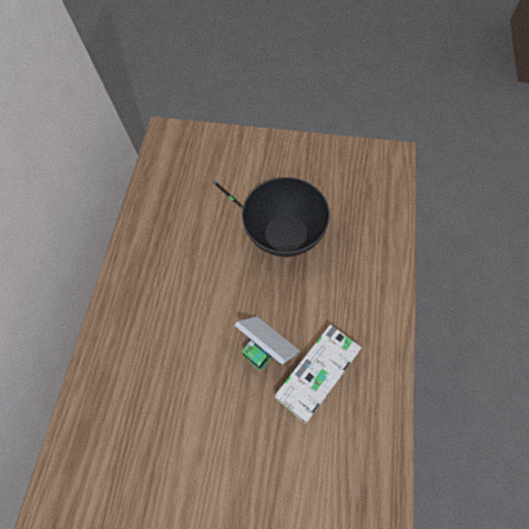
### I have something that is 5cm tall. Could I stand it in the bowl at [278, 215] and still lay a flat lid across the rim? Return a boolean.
True

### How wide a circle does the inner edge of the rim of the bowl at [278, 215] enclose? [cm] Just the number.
19

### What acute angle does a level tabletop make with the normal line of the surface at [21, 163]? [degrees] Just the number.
0

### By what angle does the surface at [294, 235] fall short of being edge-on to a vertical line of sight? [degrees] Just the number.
90

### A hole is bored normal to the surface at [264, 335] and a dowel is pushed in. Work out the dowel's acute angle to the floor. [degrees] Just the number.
30

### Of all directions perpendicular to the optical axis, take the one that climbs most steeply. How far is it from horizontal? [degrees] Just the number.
25

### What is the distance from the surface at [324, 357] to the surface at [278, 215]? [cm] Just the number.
37

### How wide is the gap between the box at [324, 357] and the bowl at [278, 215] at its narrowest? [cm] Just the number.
16

